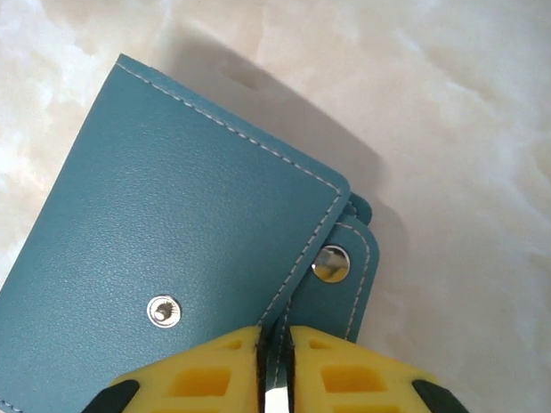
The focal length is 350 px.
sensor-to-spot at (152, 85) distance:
3 inches
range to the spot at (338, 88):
4 inches
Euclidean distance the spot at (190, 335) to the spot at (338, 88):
3 inches
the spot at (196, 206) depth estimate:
3 inches
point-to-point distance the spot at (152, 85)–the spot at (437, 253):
3 inches
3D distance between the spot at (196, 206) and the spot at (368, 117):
2 inches
